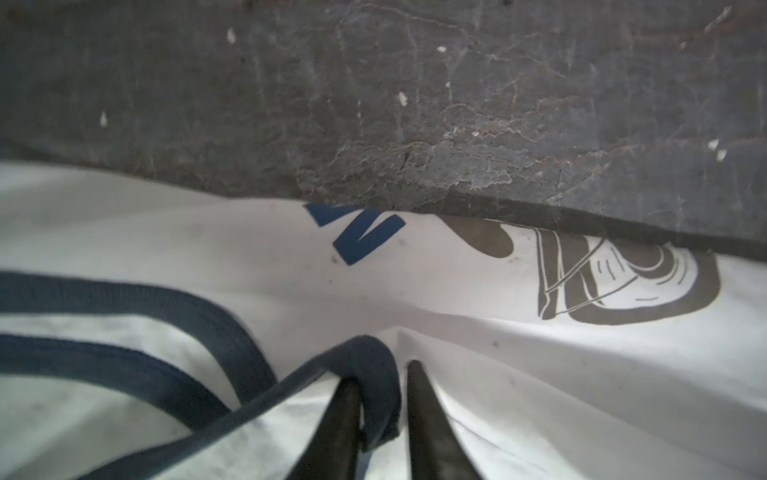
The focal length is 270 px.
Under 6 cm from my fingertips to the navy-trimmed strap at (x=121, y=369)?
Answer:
nope
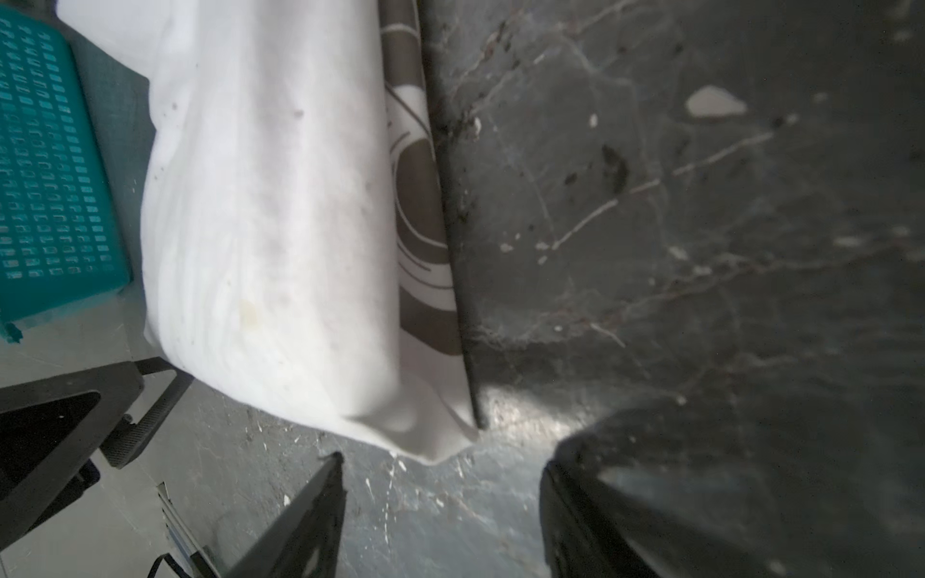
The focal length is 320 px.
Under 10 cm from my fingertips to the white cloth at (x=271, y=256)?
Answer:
yep
